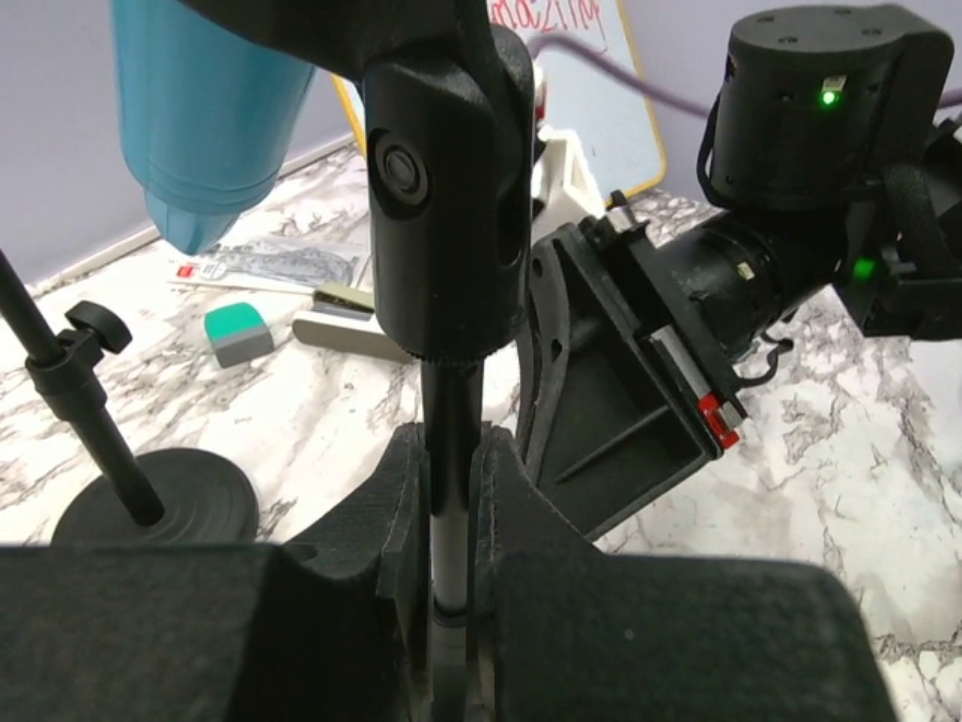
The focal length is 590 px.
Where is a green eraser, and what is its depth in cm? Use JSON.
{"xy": [238, 334], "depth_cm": 45.4}
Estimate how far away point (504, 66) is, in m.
0.075
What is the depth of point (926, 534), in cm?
38.1
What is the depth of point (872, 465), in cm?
42.0
